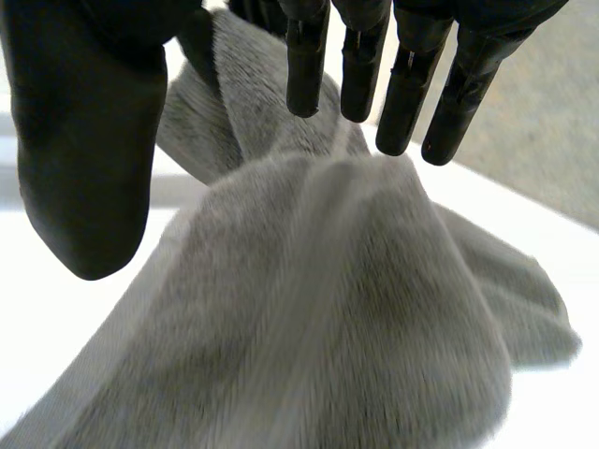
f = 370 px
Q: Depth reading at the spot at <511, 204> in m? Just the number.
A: 0.622
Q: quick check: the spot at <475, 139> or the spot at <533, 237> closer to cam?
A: spot at <533, 237>
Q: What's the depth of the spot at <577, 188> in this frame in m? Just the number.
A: 0.610
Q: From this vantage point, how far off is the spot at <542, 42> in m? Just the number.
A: 0.635
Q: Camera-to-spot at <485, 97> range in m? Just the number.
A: 0.722
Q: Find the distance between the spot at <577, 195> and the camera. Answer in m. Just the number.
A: 0.611
